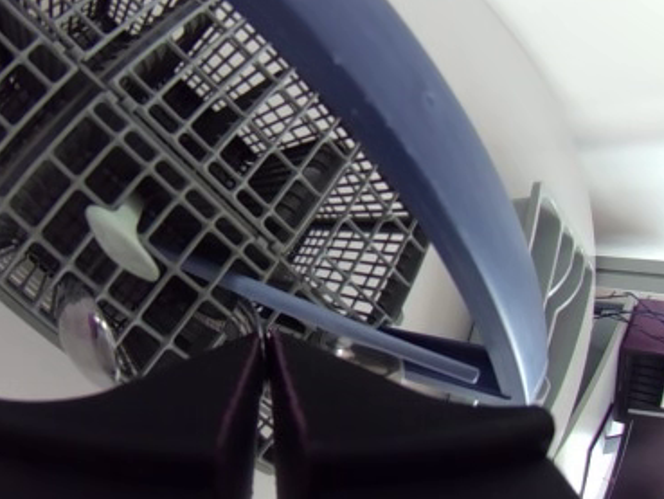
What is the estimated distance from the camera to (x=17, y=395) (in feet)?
0.596

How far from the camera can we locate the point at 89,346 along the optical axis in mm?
105

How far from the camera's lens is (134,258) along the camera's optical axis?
118mm

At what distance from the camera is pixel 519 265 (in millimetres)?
74

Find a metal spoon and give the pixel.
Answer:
(83,334)

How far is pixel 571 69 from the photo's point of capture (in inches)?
21.70

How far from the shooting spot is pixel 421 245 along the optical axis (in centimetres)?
20.1

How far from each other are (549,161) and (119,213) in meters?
0.637

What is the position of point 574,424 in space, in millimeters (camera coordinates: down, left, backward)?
(423, -617, -813)

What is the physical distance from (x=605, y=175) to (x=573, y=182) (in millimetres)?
281

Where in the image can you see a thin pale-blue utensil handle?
[357,335]

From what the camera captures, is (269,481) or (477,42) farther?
(477,42)

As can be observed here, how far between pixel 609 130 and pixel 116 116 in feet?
2.805

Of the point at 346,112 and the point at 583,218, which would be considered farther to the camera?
the point at 583,218

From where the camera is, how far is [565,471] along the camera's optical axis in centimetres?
85.2

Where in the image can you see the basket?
(31, 107)

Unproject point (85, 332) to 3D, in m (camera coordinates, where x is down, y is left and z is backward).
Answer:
(0.026, 0.072, -0.104)

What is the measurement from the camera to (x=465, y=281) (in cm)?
6.9

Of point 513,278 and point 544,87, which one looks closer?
point 513,278

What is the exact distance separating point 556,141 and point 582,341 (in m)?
0.421
